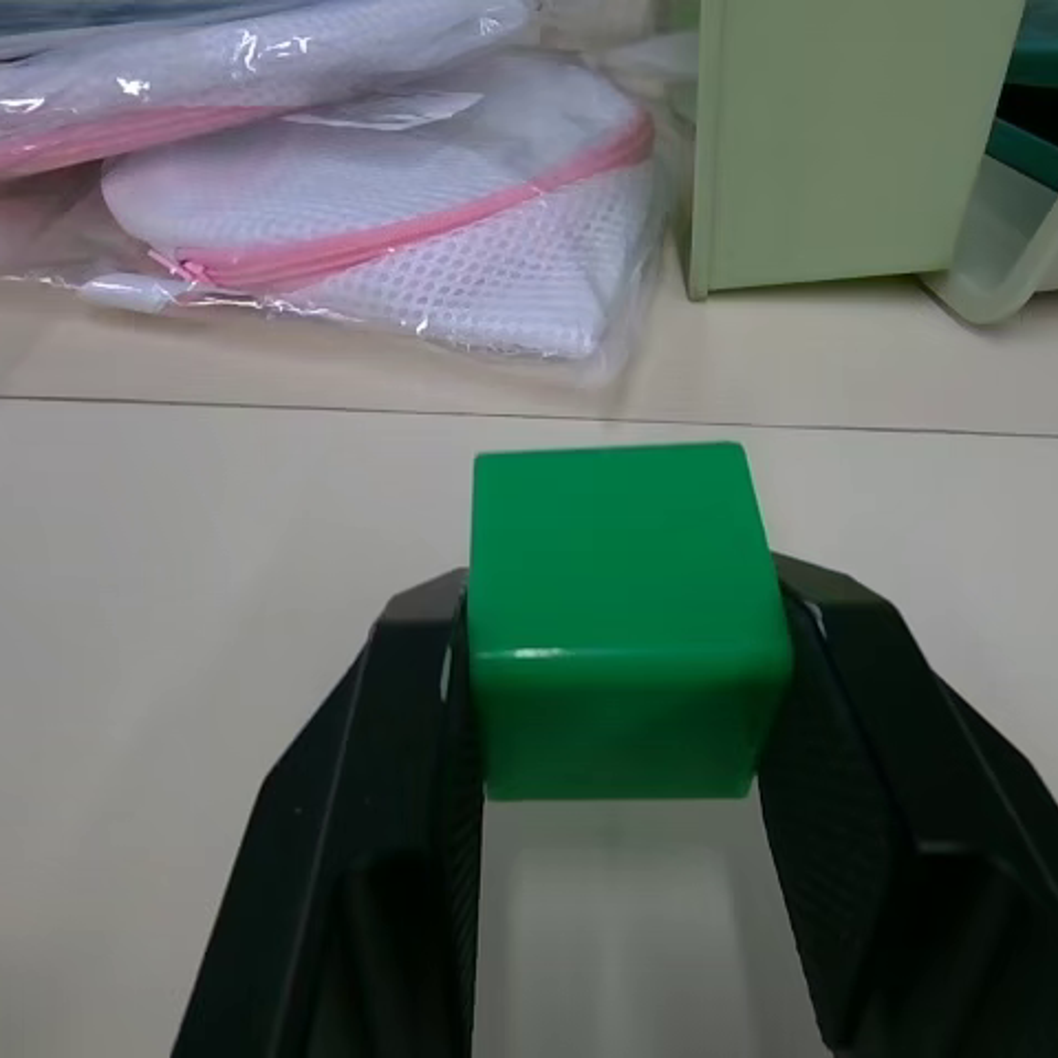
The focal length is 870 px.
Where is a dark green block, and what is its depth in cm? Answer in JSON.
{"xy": [624, 620], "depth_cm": 7.5}
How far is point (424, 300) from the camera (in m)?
0.217
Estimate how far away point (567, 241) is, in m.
0.225
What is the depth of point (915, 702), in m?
0.063
